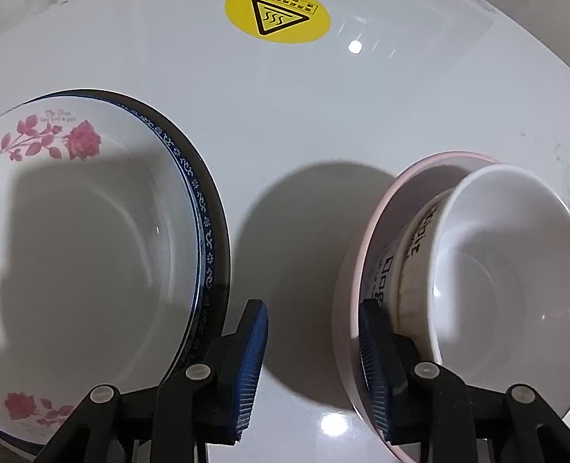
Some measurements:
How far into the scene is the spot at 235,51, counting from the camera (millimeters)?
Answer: 224 mm.
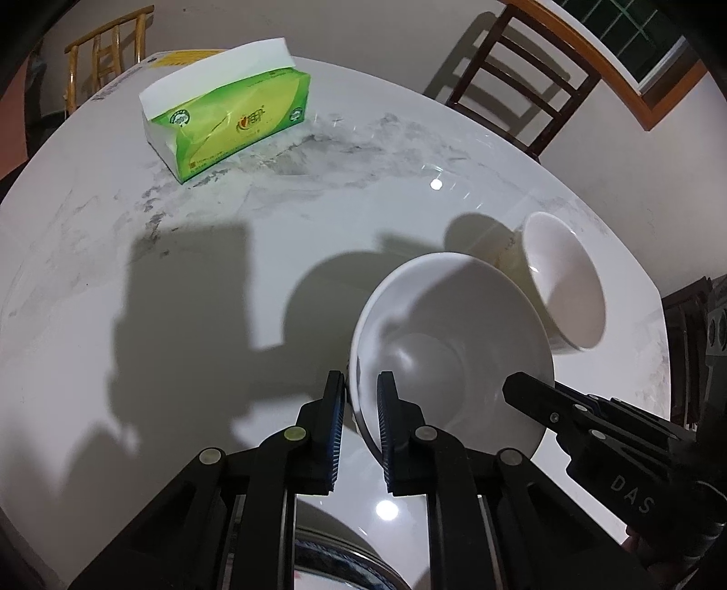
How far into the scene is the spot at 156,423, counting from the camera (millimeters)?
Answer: 123 mm.
